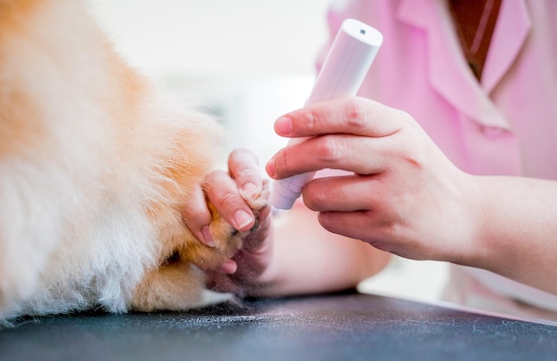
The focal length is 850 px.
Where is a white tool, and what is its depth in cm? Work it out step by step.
Location: (333, 86)
Opposite edges: (278, 207), (365, 24)
Size in pixels = √((365 - 278)² + (207 - 24)²) = 203 px
Actual size ≈ 14.0 cm
Depth = focal length · actual size / size in pixels = 850 · 14.0 / 203 = 58.6 cm
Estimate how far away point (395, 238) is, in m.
0.65
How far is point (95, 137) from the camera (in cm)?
59.9
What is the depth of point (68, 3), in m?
0.61
